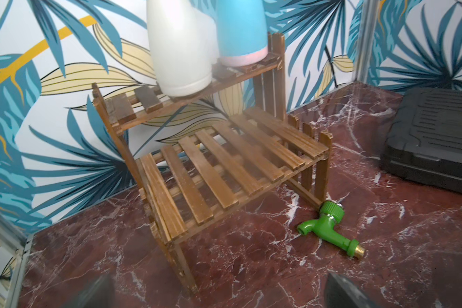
Going left to right through the image, is the cream-white bottle at <174, 34> the first of the cream-white bottle at <174, 34> and the green tap-like fitting at <326, 227> you would count? Format: JSON
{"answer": "yes"}

If the green tap-like fitting at <326, 227> were knocked directly away from the cream-white bottle at <174, 34>, would it slide toward the right or left edge of the picture? Format: JSON
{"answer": "right"}

